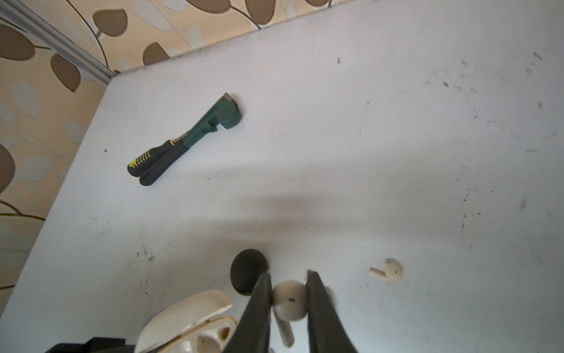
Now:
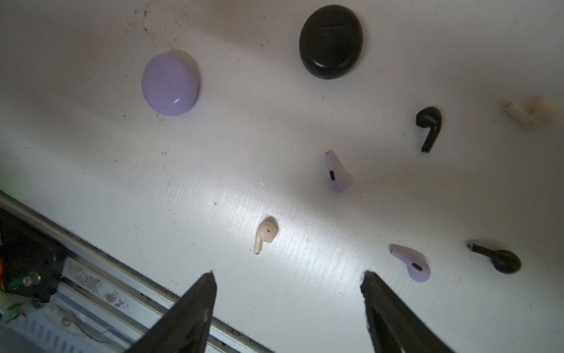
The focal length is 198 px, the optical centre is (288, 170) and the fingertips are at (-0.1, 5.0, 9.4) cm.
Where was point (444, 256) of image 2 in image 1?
out of view
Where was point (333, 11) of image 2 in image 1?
[243, 256]
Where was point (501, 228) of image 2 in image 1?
out of view
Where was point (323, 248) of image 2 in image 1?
out of view
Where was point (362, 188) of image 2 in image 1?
out of view
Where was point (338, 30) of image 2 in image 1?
[247, 267]
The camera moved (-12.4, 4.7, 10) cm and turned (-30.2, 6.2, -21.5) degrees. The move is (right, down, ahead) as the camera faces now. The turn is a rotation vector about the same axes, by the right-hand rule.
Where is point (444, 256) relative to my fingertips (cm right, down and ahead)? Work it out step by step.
In image 1: out of view, so can't triangulate
Depth by eye ≈ 16.4 cm
Right of the camera ≈ 12.9 cm
Down from the camera ≈ 6.7 cm
Offset = (right, down, depth) - fingertips = (12.9, 6.7, 16.4) - (-0.1, 5.0, 9.4) = (13.0, 1.7, 7.0) cm
If I closed now, would that point be between the fingertips? no
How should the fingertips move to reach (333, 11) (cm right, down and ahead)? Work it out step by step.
In image 1: (243, 256)
Lens distortion: small
Without the rotation = (243, 256) rotated by (30.2, -6.2, 21.5) degrees = (214, 124)
Disparity in x = 214 - 333 = -119 px
Pixels from centre = 214 - 288 = -74 px
Depth = (focal length · move right - pixels from centre · move ahead) / disparity = (198 · (-12.4) - (-74) · 10) / (-119) = (-2455.2 - (-740)) / (-119) = -1715.2 / (-119) = 14.4 cm
Right of the camera ≈ 3.3 cm
Down from the camera ≈ -10.8 cm
Offset = (right, down, depth) - fingertips = (3.3, -10.8, 14.4) - (-0.1, 5.0, 9.4) = (3.4, -15.8, 5.0) cm
If I closed now, would that point be between the fingertips? no
